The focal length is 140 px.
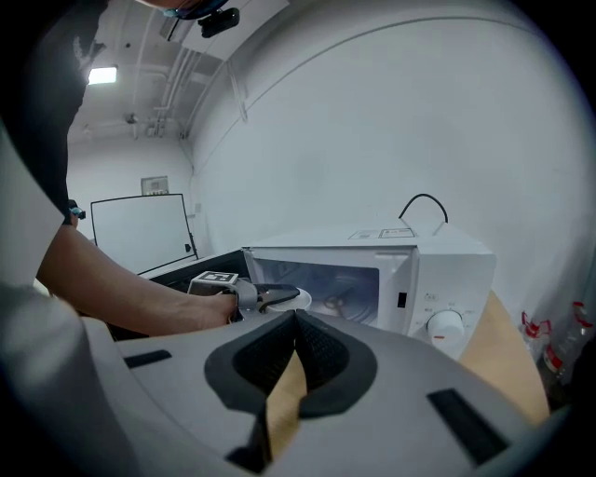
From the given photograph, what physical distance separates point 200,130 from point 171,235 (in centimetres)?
160.7

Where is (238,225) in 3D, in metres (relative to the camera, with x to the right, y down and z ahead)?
(-0.601, -0.133, 1.375)

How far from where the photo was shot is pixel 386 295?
6.07 inches

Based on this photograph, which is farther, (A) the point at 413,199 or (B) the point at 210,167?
(B) the point at 210,167

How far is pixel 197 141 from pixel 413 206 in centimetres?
277.2

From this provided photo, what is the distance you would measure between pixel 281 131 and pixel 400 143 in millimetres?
721

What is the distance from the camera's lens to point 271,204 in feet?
3.348

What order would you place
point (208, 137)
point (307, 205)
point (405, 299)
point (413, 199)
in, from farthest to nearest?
point (208, 137) > point (307, 205) > point (413, 199) > point (405, 299)

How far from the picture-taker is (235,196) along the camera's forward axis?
1300 millimetres

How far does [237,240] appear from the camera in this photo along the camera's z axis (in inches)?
57.93

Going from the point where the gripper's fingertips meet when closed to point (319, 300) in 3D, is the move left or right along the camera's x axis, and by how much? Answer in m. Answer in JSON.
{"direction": "right", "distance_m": 0.072}

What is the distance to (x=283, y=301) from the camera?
240 mm

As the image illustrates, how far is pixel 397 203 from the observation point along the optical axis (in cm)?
54.9

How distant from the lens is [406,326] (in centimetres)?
12.9

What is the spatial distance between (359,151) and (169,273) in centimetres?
82.1

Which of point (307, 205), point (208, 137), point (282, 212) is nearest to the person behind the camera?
point (307, 205)

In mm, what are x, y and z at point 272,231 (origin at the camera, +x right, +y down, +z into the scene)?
(-197, -58, 1088)

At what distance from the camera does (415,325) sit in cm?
11.0

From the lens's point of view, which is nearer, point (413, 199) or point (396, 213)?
point (413, 199)

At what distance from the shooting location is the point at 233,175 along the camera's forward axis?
124.7 cm

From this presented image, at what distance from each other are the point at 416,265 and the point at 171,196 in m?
2.283

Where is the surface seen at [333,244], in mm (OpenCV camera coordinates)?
(49, 8, 187)

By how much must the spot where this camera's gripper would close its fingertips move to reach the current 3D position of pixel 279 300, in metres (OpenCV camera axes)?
(-0.024, 0.055, 0.126)

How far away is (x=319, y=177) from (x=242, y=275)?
65.8 centimetres

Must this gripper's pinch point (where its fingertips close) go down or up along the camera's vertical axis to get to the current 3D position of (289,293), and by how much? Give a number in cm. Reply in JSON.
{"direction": "down", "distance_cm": 4.9}

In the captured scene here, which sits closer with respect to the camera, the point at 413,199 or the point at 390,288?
the point at 390,288

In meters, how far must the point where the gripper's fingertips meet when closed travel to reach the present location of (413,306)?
0.129
